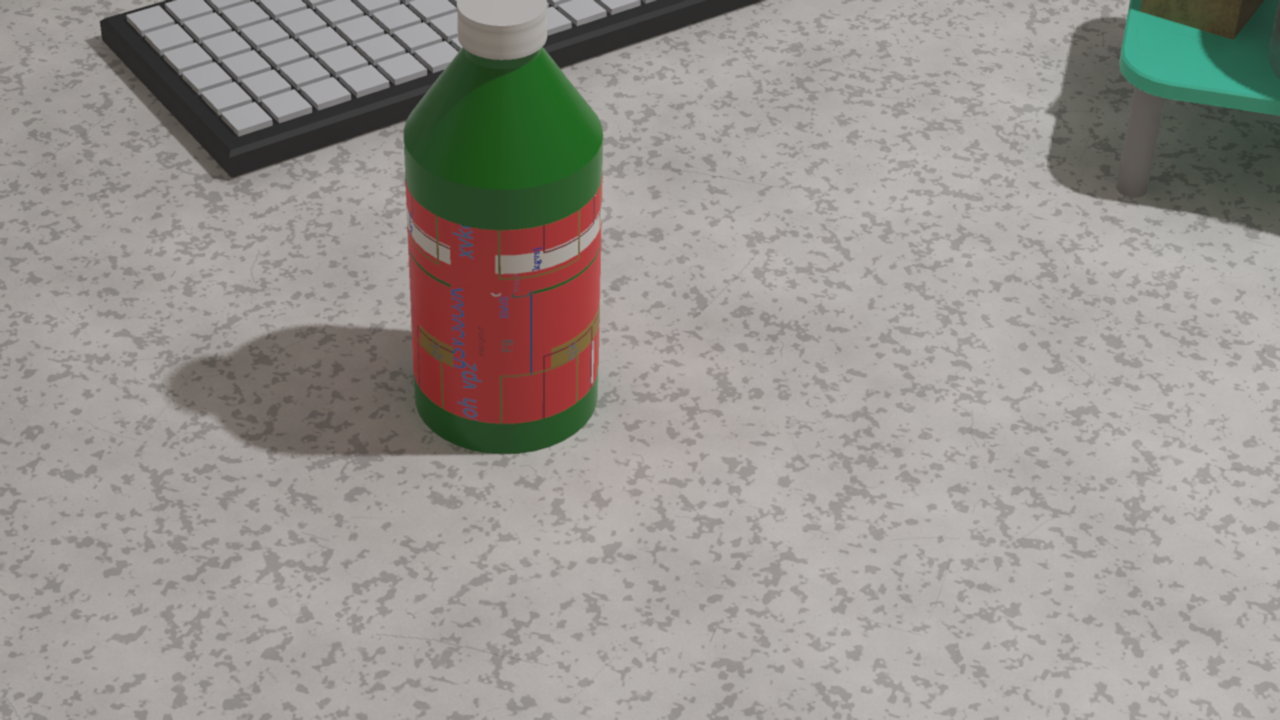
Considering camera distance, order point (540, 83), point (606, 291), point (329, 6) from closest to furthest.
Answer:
point (540, 83) → point (606, 291) → point (329, 6)

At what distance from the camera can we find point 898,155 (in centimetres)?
102.7

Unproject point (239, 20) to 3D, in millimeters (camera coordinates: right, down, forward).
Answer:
(-181, -153, 1067)

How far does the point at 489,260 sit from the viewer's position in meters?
0.812

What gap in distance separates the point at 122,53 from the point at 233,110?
0.084m

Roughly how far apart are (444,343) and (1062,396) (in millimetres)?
240

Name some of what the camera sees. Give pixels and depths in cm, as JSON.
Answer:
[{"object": "bottle", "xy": [504, 239], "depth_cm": 80.6}]

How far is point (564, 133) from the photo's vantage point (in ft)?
2.625

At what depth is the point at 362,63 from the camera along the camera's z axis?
1.042m

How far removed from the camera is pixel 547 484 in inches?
33.68

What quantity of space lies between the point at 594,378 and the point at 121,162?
25.9 centimetres

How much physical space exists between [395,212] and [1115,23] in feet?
1.206

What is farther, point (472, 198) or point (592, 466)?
point (592, 466)

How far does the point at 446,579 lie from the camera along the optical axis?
0.816 m

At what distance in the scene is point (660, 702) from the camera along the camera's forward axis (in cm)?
77.4

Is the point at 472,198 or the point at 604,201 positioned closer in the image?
the point at 472,198

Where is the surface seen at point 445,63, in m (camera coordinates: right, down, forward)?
(-0.086, -0.131, 1.044)

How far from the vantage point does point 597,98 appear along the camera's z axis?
1056 millimetres
